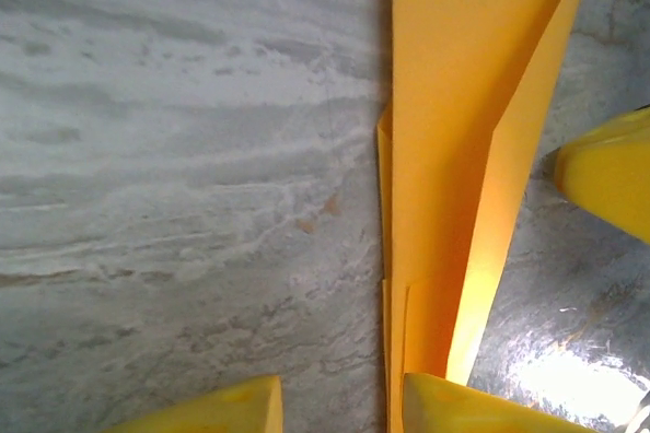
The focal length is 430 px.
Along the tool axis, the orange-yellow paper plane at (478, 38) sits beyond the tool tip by 0.053 m.
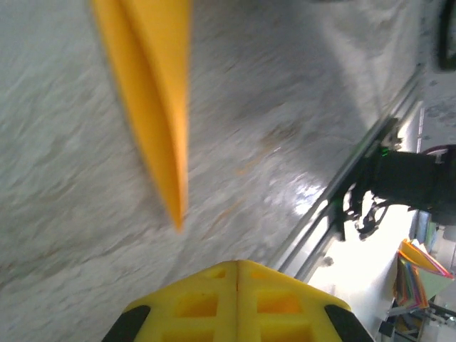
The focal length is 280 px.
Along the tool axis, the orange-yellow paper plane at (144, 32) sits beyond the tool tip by 0.046 m.
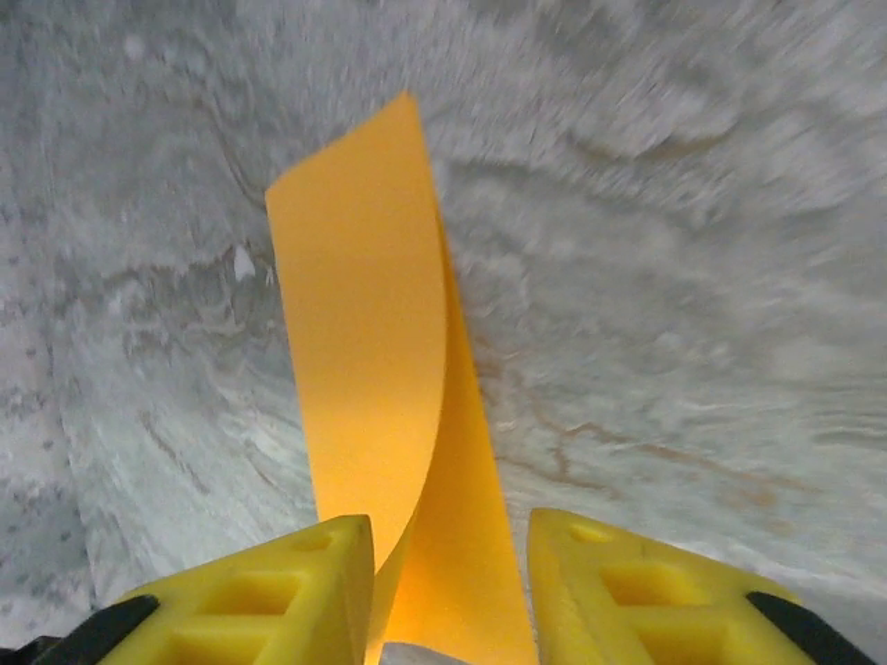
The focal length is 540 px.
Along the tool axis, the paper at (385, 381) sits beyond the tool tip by 0.108 m.
